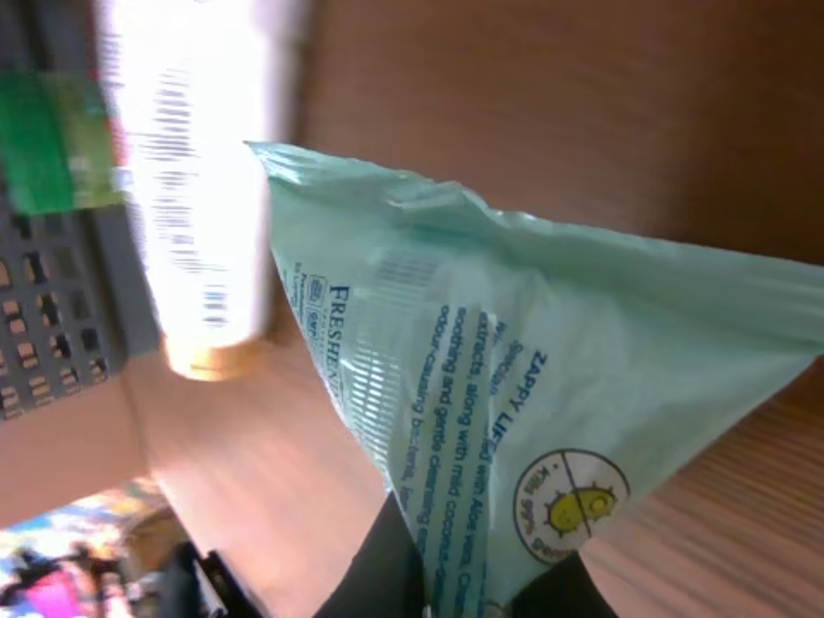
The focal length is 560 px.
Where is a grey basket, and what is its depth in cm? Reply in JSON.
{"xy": [16, 345], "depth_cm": 44.5}
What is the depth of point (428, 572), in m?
0.07
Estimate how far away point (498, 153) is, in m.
0.14
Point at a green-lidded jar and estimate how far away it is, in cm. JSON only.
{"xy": [43, 109], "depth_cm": 25.1}
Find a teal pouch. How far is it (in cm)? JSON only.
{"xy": [546, 352], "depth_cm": 7.2}
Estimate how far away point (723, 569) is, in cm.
12.1
